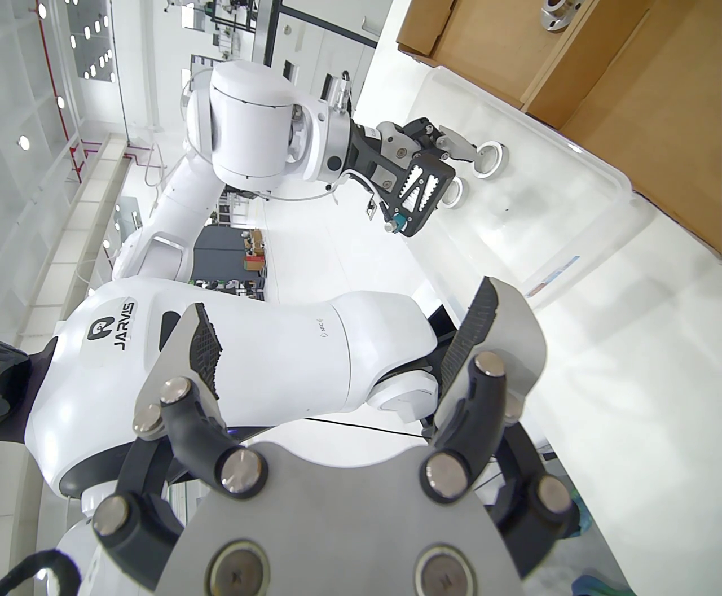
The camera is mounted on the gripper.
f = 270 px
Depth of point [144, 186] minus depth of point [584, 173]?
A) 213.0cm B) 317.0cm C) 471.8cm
C
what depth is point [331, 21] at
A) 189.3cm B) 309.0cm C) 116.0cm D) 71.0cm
D
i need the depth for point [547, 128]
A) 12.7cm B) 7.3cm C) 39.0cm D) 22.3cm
D
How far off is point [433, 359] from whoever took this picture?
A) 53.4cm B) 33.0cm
A
